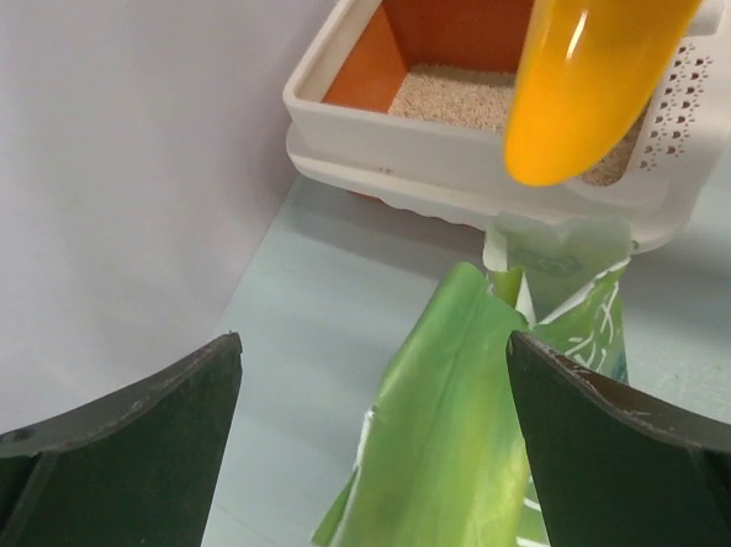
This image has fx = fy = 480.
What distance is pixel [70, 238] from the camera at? 38.9 cm
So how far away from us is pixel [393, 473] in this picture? 17.3 cm
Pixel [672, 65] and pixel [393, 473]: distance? 43.5 cm
